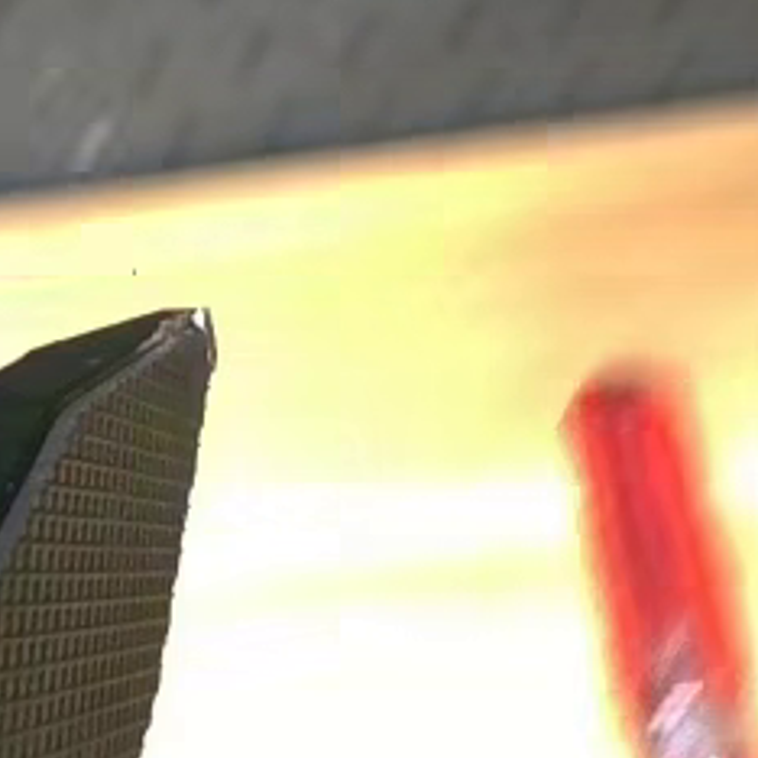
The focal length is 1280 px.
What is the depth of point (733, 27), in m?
0.291
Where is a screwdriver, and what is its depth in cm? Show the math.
Pixel: (652, 529)
Edge pixels: (616, 697), (746, 671)
Span in pixels = √((746 - 616)² + (697 - 671)²) = 133 px
True span ≈ 2.3 cm
Distance = focal length · true span / span in pixels = 1280 · 2.3 / 133 = 22.1 cm
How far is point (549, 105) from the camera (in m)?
0.307
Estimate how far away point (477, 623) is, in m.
0.238
